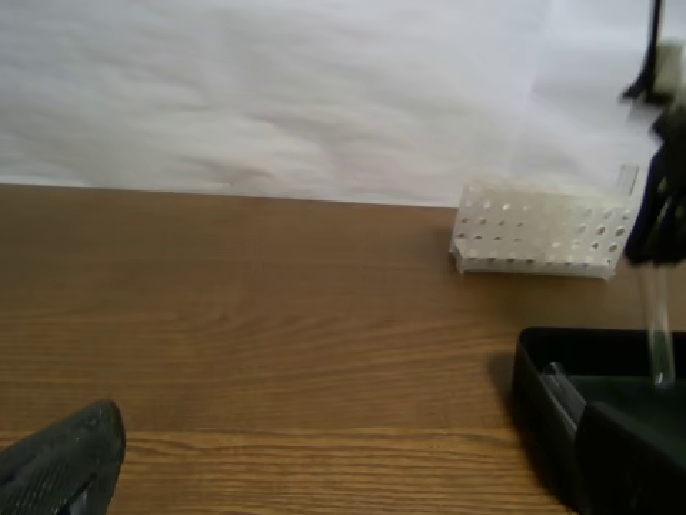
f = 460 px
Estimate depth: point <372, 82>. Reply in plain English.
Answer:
Looks like 57.1 cm.
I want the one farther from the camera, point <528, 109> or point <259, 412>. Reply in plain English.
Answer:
That's point <528, 109>.
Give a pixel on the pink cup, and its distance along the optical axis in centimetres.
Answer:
This photo doesn't show any pink cup.
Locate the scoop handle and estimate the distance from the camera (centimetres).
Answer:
I can't find the scoop handle in this picture.
